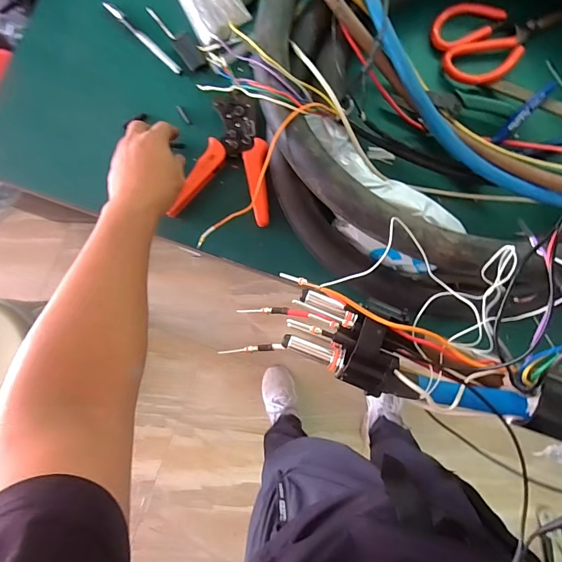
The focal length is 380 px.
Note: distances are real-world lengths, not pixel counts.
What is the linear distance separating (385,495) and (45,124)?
0.591 metres

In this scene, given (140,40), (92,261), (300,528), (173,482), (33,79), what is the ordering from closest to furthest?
(92,261)
(300,528)
(33,79)
(140,40)
(173,482)

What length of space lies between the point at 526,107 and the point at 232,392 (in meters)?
1.188

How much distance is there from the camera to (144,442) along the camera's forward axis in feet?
4.282

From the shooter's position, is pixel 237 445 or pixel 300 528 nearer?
pixel 300 528

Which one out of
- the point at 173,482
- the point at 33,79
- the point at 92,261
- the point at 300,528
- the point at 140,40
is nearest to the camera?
the point at 92,261

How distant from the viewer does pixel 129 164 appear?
1.268 ft

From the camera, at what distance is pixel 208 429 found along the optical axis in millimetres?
1345

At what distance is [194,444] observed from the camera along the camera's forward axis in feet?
4.357

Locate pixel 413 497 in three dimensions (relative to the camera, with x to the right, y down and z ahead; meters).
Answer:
(0.142, 0.232, 0.408)

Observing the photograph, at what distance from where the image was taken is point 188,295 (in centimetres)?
135.9

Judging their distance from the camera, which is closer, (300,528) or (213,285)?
(300,528)

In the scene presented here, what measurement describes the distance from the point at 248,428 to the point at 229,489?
0.698 feet

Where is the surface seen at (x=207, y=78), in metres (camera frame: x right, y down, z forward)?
(-0.100, -0.274, 0.516)

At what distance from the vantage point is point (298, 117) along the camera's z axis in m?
0.405

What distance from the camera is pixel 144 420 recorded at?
1.316 metres

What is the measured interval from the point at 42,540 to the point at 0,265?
1564 mm

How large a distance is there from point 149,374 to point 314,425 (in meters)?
0.591

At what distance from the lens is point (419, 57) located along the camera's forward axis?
523 millimetres

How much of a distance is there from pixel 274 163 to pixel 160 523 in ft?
4.513

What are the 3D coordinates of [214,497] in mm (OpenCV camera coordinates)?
(-226, 740, 1305)

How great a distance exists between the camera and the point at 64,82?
18.96 inches
